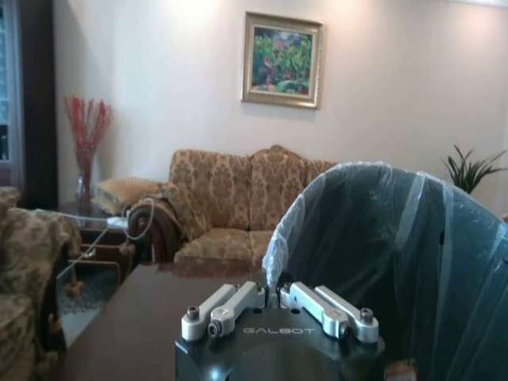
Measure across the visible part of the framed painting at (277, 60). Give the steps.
True span ≈ 78.7 cm
Edges: (244, 58), (320, 63)
Apparent span = √((320 − 244)² + (63 − 58)²) = 76 px
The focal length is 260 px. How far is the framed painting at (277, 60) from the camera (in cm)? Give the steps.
Depth = focal length × true span ÷ apparent span = 260 × 78.7 ÷ 76 = 269.2 cm
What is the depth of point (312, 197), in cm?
24.7
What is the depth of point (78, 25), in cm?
248.2
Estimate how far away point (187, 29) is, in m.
2.570
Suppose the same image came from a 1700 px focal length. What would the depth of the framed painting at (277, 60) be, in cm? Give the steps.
Depth = focal length × true span ÷ apparent span = 1700 × 78.7 ÷ 76 = 1760.4 cm
